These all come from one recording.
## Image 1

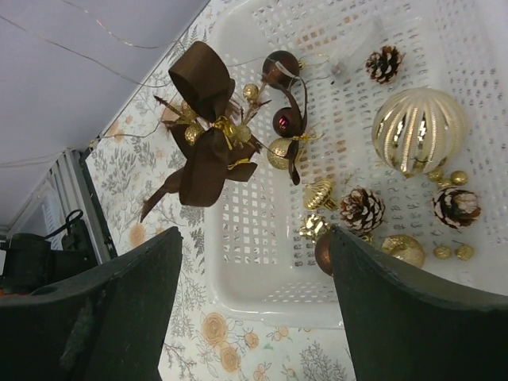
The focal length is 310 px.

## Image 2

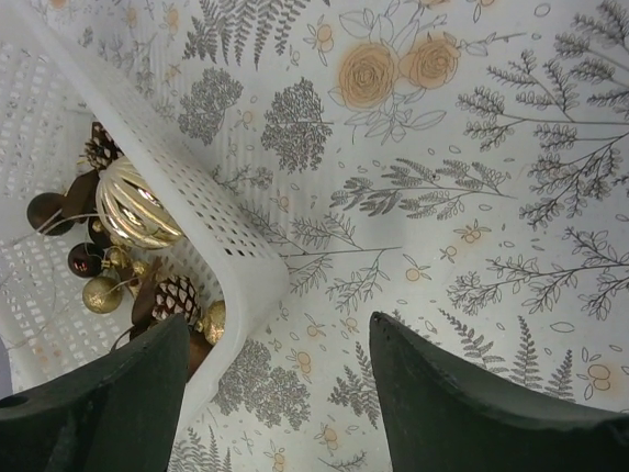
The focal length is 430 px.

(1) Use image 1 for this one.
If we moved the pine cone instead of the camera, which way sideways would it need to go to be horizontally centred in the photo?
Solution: Left.
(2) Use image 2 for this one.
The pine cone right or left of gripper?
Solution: Left.
